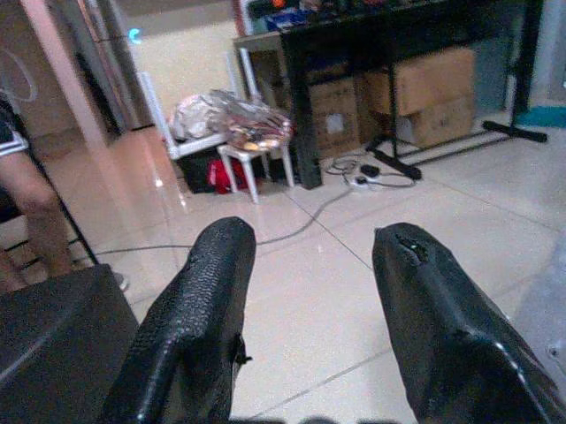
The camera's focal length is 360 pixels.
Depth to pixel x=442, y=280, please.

It's roughly 0.066 m from the lens.

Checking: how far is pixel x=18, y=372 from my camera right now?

I'd say 0.601 m.

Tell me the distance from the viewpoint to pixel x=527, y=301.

The depth is 0.519 m.

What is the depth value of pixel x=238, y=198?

1.714 m, roughly.

